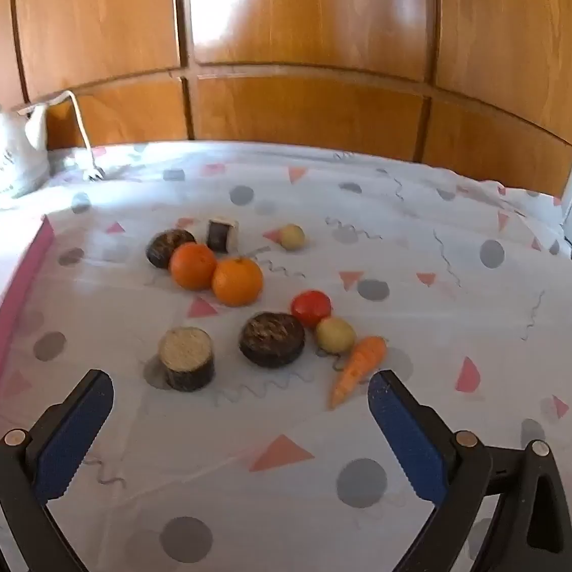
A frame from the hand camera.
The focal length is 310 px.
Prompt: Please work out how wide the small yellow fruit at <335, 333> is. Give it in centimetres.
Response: Approx. 2.7 centimetres.

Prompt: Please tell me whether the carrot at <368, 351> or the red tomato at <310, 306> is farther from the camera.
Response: The red tomato.

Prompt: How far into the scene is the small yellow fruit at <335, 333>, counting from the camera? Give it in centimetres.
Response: Approx. 20.2 centimetres.

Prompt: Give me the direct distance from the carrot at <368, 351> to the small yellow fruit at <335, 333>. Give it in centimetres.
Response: Approx. 2.6 centimetres.

